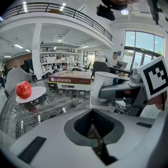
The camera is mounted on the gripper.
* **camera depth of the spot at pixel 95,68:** 3.8ft
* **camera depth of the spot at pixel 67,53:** 7.1ft
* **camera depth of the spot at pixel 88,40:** 10.8ft
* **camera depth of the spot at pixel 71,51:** 7.1ft
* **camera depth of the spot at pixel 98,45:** 13.5ft
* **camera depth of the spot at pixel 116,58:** 4.8ft
